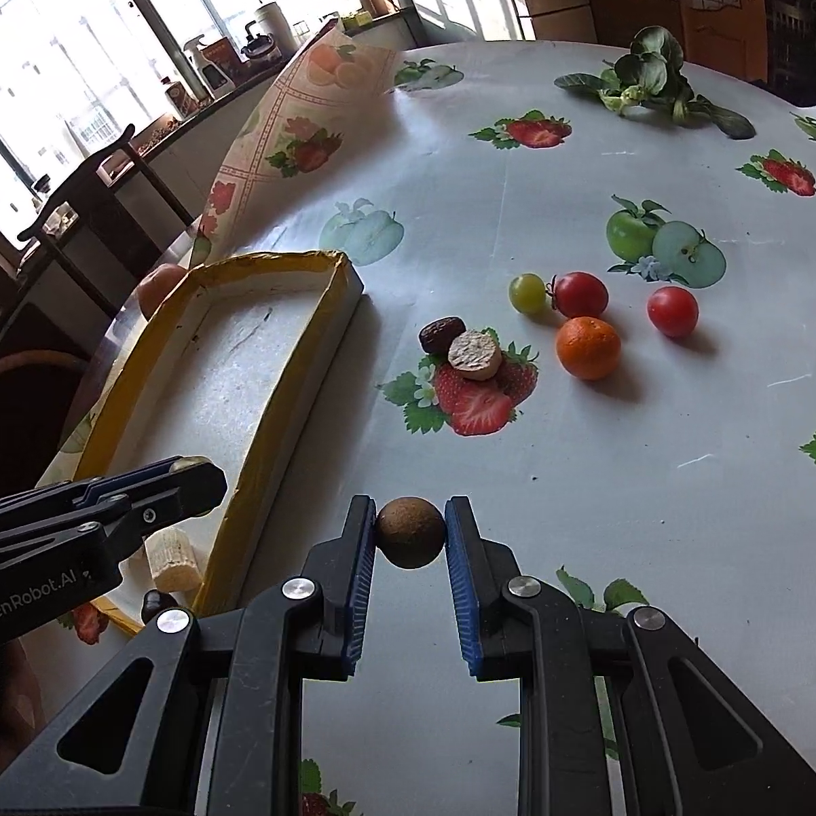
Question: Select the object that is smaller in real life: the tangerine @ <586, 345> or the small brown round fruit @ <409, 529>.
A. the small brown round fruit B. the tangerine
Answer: A

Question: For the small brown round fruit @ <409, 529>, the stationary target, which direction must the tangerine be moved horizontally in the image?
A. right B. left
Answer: B

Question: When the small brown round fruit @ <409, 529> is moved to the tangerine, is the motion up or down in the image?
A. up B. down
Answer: A

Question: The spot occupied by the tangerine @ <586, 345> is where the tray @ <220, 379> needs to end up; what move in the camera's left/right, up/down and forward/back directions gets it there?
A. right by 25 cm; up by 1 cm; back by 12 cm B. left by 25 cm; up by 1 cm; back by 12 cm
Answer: A

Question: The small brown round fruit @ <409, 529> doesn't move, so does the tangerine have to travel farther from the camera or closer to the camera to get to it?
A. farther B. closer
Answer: B

